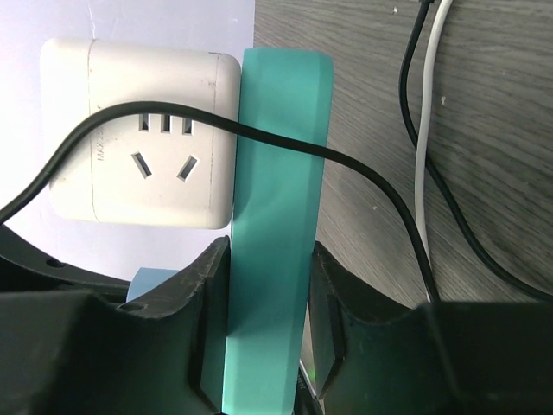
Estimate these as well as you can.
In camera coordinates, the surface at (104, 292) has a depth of 15.8 cm.
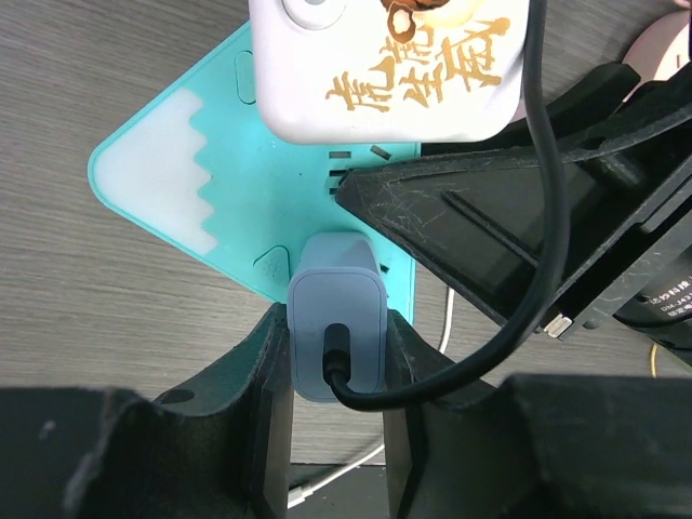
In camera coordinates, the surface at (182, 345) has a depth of 26.1 cm.
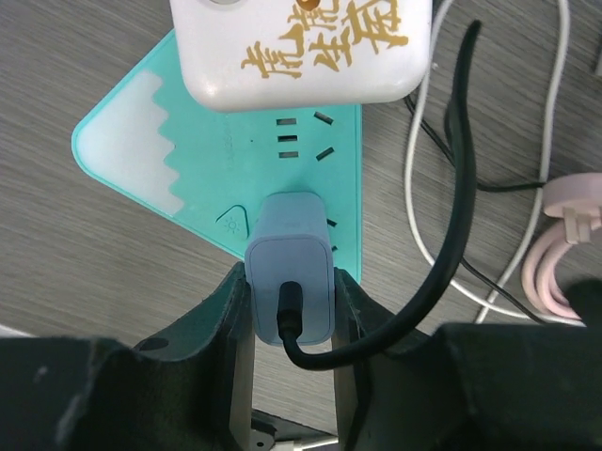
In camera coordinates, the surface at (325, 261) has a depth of 11.5 cm.
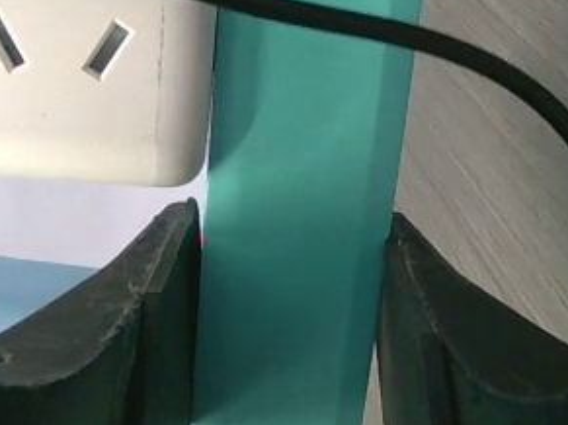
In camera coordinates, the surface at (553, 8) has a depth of 20.2 cm.
